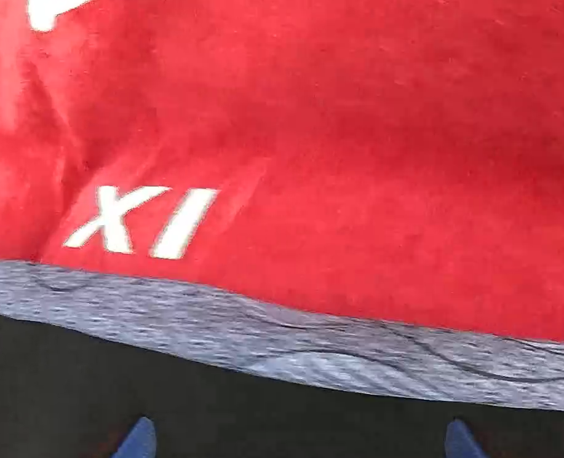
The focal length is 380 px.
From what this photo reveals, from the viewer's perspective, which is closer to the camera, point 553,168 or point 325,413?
point 325,413

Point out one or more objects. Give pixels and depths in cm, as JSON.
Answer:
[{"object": "red blanket", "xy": [358, 106], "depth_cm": 17.8}]

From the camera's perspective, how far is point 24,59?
7.35 inches

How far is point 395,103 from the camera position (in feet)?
0.56

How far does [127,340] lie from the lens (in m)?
0.14

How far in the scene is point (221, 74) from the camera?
18.1 cm

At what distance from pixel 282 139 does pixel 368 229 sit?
0.07 meters

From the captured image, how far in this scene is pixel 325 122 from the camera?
7.59 inches

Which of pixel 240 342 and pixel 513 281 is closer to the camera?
pixel 240 342

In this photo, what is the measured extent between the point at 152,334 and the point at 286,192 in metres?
0.10

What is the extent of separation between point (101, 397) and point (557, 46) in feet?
0.80

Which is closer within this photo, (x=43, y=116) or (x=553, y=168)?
(x=553, y=168)

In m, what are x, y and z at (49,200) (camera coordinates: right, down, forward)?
(-0.182, -0.031, 0.261)

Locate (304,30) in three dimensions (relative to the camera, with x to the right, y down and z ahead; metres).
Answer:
(0.009, -0.088, 0.151)

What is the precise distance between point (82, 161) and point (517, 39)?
0.920ft

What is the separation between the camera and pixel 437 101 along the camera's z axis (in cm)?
16.1

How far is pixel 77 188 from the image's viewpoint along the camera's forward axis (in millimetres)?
254

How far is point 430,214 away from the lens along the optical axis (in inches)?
7.36
